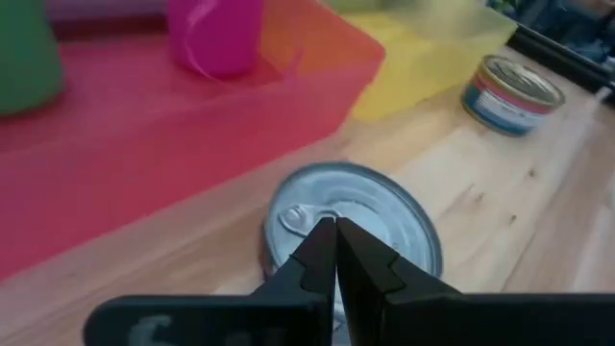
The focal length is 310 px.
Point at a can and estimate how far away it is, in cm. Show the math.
Position in the image: (511, 97)
Opposite edges: (474, 75), (544, 119)
Apparent size = sqrt((544 - 474)^2 + (119 - 75)^2) = 83 px
Physical size ≈ 7.9 cm
Distance from the camera = focal length * physical size / apparent size = 310 * 7.9 / 83 = 29.5 cm
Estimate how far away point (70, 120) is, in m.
0.189
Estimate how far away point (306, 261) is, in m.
0.071
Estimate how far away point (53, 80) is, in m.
0.189
